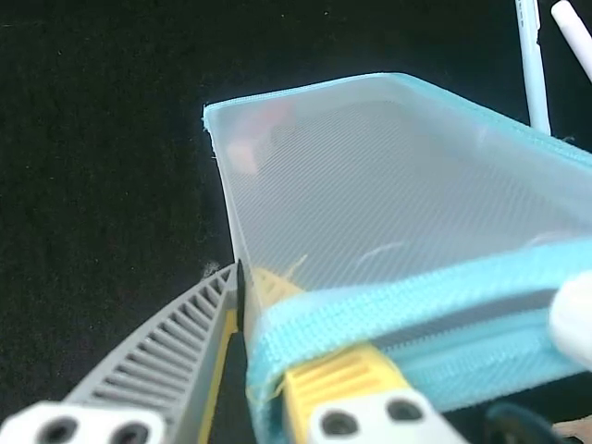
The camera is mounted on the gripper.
**Question:** Checking: how far is the spot at (561, 35) from my camera right now, in centimetres?
**Answer:** About 28.1 centimeters

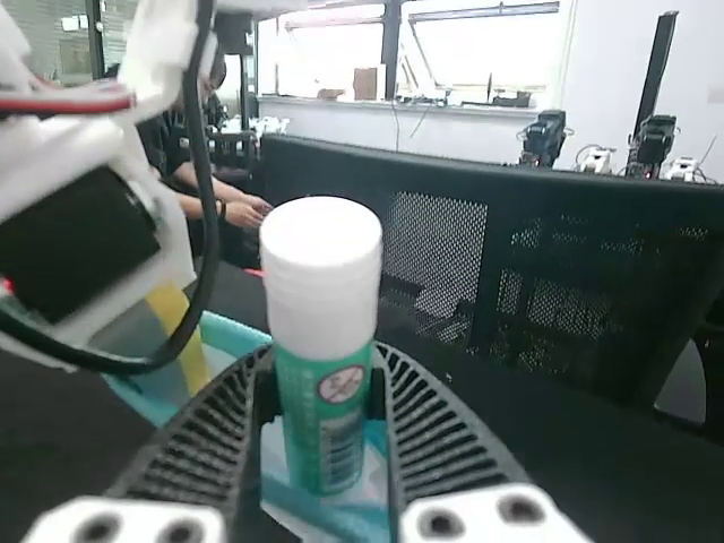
**Question:** Checking: how far is the glue stick @ (320, 339) from my camera right now, in centimetres?
**Answer:** About 10.0 centimeters

